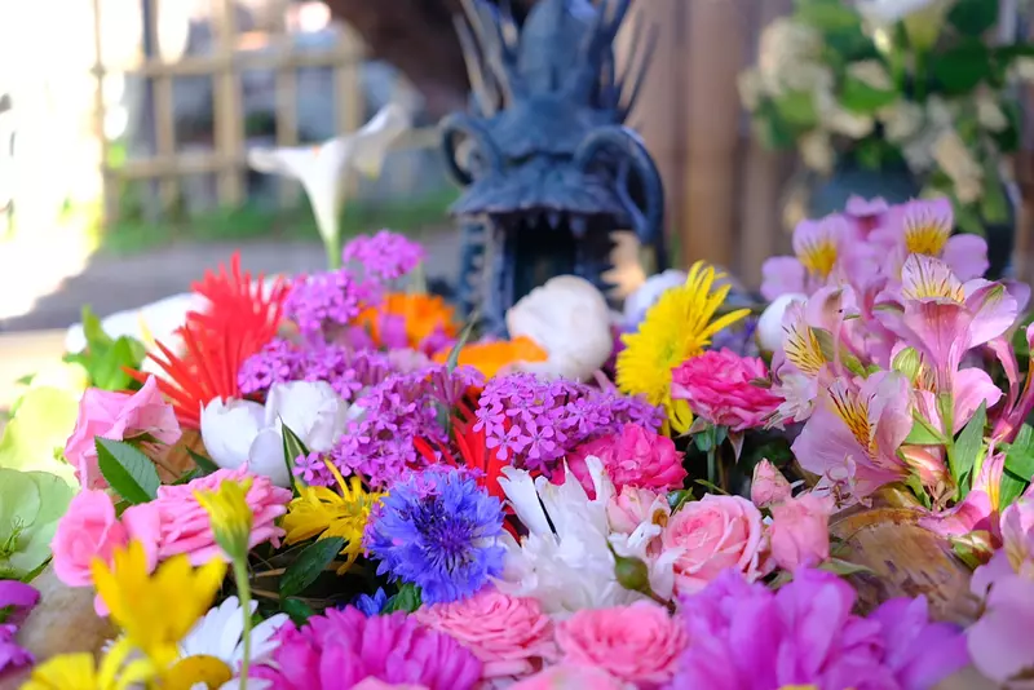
<question>Give the 3D distance separating the red spiky flower at (219, 340) and the purple verbena cluster at (552, 418).</question>
<answer>15.3 cm</answer>
<question>Whats the length of the purple verbena cluster at (552, 418)</question>
<answer>6.7 cm</answer>
<question>Can you estimate how far the yellow chrysanthemum at (674, 340) is from the white calla lily at (335, 168)?</question>
<answer>24.4 cm</answer>
